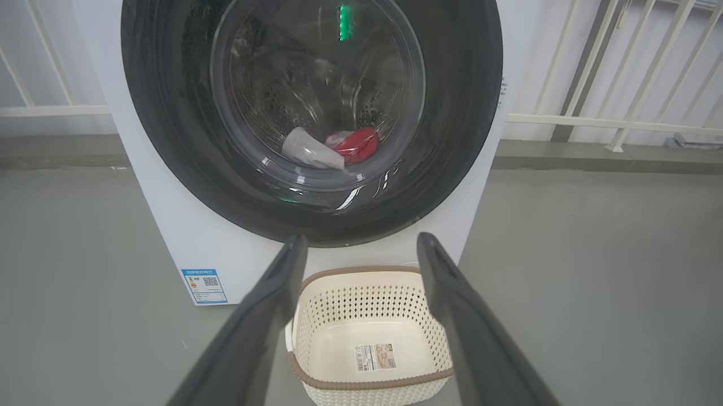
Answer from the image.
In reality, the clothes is 87 mm wide.
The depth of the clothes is 516 mm.
